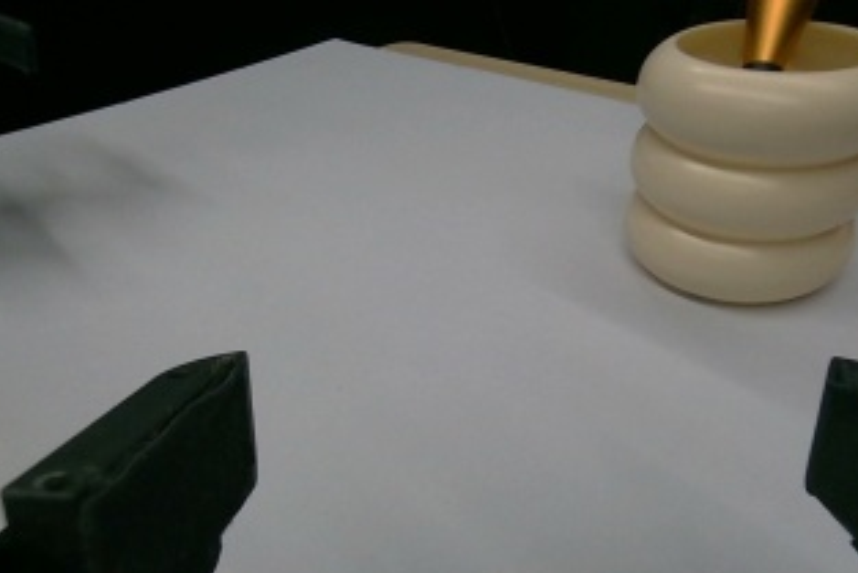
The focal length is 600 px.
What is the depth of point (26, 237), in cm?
36.6
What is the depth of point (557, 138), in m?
0.424
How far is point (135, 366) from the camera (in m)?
0.264
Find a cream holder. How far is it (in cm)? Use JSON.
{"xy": [755, 163], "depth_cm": 22.4}
